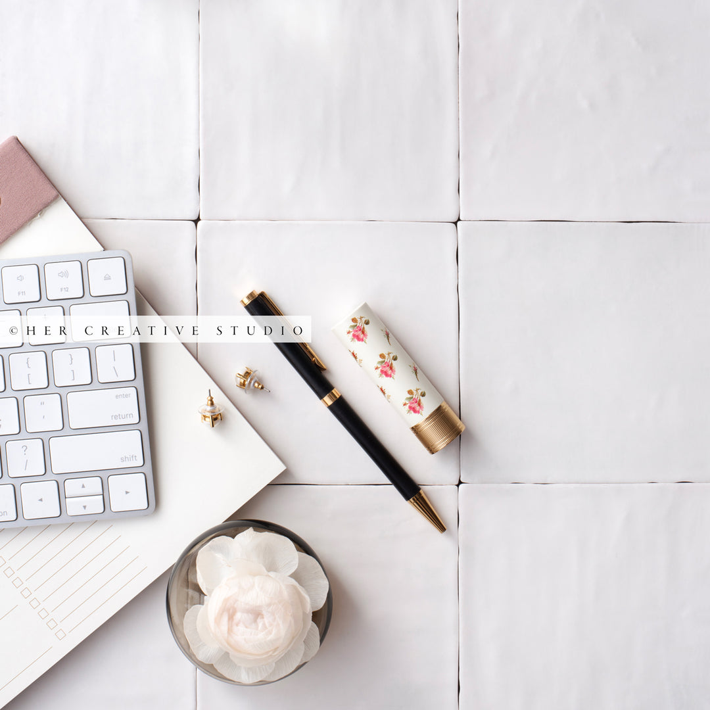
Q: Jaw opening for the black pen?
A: 0.008 meters
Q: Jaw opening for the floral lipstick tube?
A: 0.019 meters
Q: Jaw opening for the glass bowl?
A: 0.067 meters
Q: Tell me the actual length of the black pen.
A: 0.135 meters
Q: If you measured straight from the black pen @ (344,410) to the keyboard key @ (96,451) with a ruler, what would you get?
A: 0.108 meters
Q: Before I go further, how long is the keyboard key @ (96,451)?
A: 0.040 meters
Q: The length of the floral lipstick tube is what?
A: 0.070 meters
